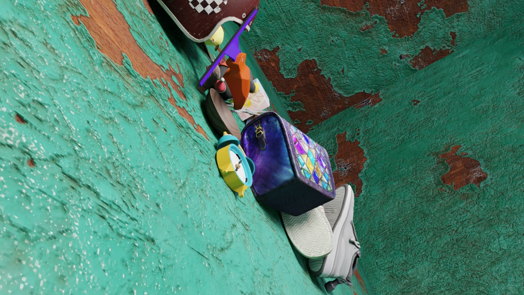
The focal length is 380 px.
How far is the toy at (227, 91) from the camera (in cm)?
90.9
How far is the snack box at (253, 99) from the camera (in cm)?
110.6
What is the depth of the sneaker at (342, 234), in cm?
97.3
